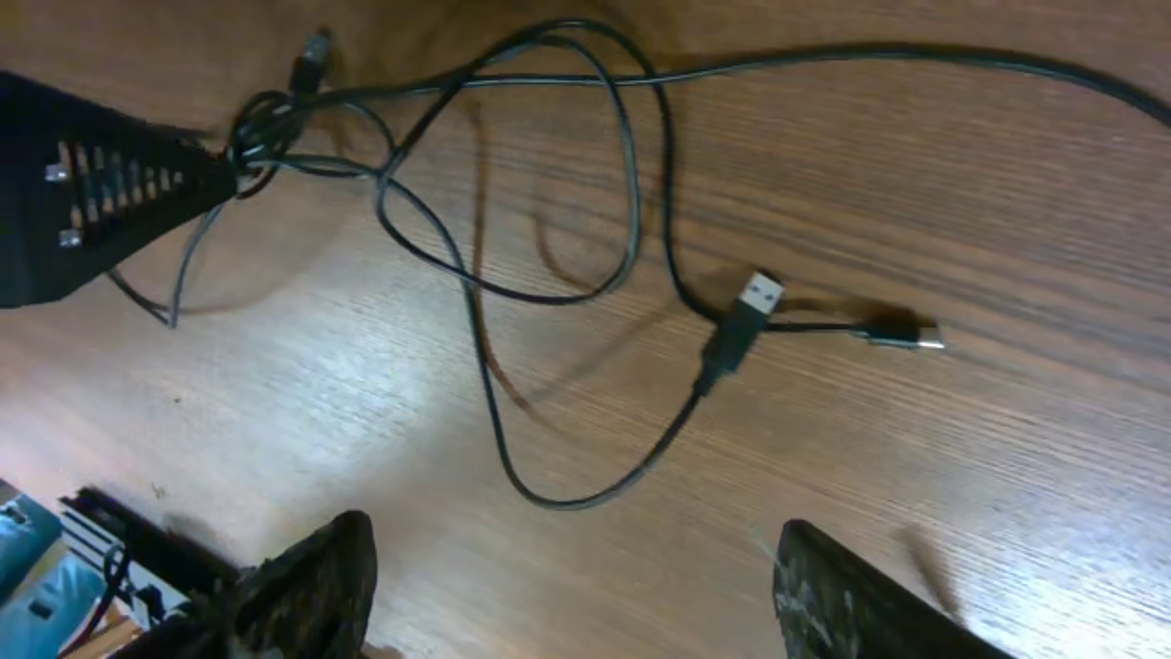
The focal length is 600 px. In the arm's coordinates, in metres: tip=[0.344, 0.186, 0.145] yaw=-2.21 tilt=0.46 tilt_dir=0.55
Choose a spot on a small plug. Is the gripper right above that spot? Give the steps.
Small plug: pixel (741, 326)
Spot straight below the gripper: (743, 331)
Error right in the picture: about -0.001 m
Error up in the picture: about 0.002 m
Picture right, in the arm's axes = (cos(yaw), sin(yaw)) = (cos(-2.21), sin(-2.21)) = (-0.597, -0.803)
Picture up, in the arm's axes = (-sin(yaw), cos(yaw)) = (0.803, -0.597)
Move = error right * picture right + error up * picture up = -0.001 * (-0.597, -0.803) + 0.002 * (0.803, -0.597) = (0.002, 0.000) m
New position = tip + move = (0.344, 0.186) + (0.002, 0.000) = (0.346, 0.186) m
Distance to move = sqrt(0.002^2 + 0.000^2) = 0.002 m
Lined up (within 0.02 m)? 0.002 < 0.02, so yes
